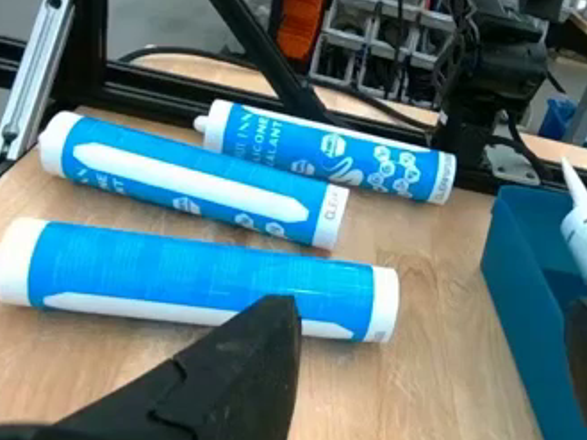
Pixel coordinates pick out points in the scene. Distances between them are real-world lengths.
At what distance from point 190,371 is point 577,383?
64 mm

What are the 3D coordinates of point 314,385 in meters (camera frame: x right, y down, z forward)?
(0.013, 0.093, 0.328)

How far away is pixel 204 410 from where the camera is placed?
0.210 ft

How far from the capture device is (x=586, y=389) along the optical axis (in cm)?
8.9

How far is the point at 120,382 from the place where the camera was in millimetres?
311

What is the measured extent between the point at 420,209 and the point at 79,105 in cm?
31.6

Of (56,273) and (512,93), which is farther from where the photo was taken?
(512,93)

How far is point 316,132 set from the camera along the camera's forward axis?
0.488m

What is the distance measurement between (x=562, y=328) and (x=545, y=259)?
0.554 ft

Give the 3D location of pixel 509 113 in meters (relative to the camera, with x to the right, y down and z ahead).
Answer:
(0.206, -0.102, 0.527)

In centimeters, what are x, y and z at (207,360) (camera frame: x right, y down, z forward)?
(-1.0, 1.8, 7.6)

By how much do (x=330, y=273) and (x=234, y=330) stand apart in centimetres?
25.3

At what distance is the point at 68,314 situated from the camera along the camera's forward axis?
34.3cm

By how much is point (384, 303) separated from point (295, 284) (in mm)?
53

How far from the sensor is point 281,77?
1.703ft

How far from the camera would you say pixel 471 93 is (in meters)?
0.510

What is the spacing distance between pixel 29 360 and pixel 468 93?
1.304 feet

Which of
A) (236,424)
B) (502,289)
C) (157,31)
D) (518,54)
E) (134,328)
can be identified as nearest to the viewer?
(236,424)

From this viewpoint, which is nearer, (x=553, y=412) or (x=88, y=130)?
(x=553, y=412)

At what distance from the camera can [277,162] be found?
1.599ft

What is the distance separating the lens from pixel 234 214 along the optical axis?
16.24 inches

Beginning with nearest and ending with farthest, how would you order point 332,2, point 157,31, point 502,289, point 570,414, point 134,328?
point 570,414
point 134,328
point 502,289
point 332,2
point 157,31

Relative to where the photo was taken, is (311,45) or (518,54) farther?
(311,45)
